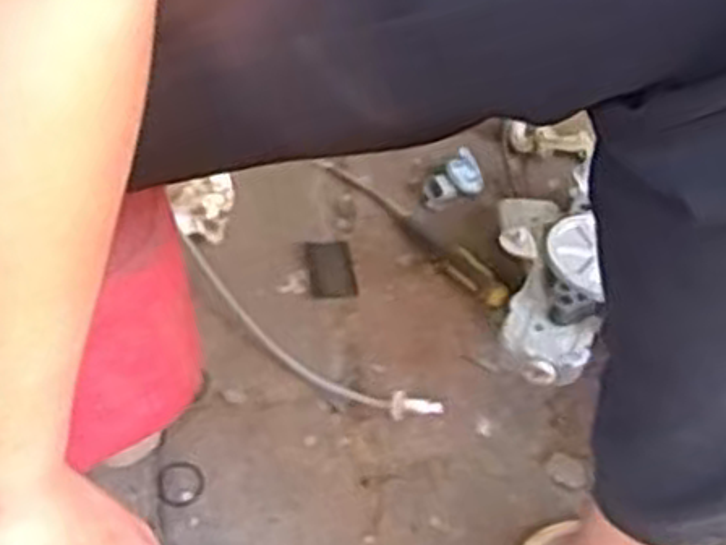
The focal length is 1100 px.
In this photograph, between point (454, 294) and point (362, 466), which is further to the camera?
point (454, 294)

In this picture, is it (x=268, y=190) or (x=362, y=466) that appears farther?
(x=268, y=190)

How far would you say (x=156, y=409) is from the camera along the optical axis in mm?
570

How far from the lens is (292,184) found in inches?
30.01

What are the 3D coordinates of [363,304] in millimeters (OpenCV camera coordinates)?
(0, 20, 717)

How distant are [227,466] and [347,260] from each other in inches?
6.59

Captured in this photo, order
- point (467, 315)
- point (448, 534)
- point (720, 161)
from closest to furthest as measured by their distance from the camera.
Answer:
point (720, 161), point (448, 534), point (467, 315)

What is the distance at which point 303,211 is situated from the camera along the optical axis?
752 millimetres

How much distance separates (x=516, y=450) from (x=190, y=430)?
19.4 centimetres

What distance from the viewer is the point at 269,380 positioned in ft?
2.23

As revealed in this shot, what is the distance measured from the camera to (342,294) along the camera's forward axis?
71.7 centimetres

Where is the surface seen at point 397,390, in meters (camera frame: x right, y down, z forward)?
(0.021, 0.071, 0.674)

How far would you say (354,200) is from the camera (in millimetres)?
760

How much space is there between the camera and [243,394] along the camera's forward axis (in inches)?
26.50

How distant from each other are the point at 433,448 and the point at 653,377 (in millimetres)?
265

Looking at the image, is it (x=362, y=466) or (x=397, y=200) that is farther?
(x=397, y=200)

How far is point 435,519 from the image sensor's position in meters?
0.63

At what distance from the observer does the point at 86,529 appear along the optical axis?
436 millimetres

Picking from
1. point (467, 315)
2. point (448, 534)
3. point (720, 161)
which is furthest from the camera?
point (467, 315)

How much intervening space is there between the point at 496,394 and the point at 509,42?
40.5 centimetres

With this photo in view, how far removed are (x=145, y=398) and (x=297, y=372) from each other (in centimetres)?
14.5

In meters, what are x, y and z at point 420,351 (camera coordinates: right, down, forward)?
(0.036, 0.049, 0.695)

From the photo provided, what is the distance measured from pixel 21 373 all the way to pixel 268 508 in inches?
11.54
